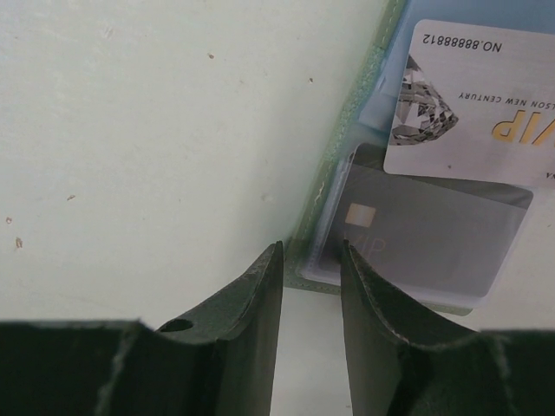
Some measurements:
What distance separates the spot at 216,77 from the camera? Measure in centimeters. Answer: 12.1 cm
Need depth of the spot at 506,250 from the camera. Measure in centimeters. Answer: 16.3 cm
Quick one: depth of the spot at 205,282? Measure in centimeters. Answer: 15.6 cm
